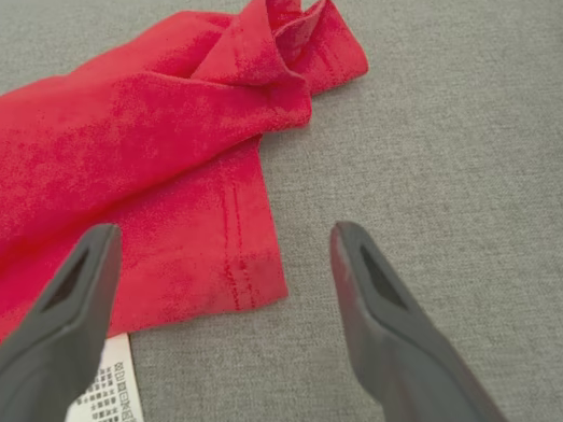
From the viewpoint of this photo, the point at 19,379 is 3 inches away.
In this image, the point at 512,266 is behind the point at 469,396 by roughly 4 inches.
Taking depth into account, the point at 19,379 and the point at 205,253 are 4 inches apart.
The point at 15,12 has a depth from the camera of 13 inches.
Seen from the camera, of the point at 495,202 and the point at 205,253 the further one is the point at 495,202.
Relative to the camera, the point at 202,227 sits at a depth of 7 inches.
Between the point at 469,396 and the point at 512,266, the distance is 5 inches.
